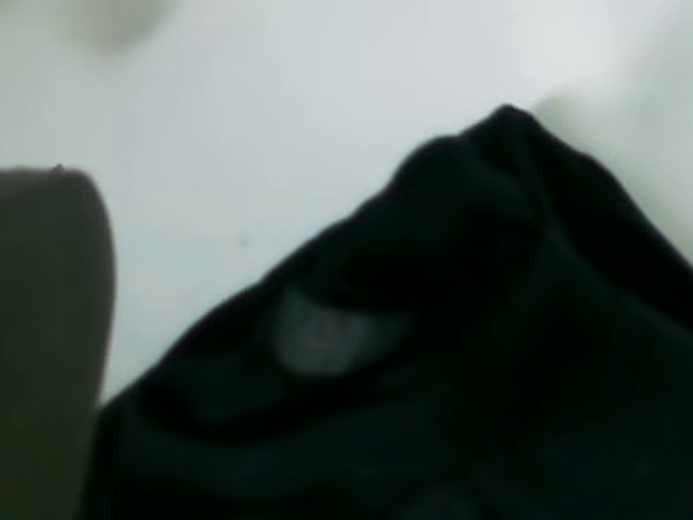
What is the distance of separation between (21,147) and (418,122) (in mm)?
140

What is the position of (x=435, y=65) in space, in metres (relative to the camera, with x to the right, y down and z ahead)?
(0.030, -0.063, 0.307)

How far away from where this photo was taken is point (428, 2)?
0.32 meters

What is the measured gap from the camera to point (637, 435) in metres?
0.23

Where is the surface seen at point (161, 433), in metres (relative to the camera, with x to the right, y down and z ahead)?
(-0.051, 0.050, 0.275)

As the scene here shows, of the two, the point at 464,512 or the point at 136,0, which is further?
the point at 136,0

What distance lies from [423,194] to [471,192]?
0.049ft

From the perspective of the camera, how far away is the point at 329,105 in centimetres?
31.3

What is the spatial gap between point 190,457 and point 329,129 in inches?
4.45

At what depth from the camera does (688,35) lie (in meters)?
0.28

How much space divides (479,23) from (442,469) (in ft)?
0.48

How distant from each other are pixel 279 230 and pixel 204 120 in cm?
5.1

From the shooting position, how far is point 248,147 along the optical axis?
31.7 cm

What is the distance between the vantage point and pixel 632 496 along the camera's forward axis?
0.23 meters

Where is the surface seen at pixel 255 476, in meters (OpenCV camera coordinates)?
(-0.024, 0.060, 0.262)

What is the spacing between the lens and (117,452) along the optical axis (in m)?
0.28

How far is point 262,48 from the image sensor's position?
32.8 cm

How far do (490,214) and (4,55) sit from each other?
0.20m

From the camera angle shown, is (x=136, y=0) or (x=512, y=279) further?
(x=136, y=0)

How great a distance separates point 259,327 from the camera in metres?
0.28
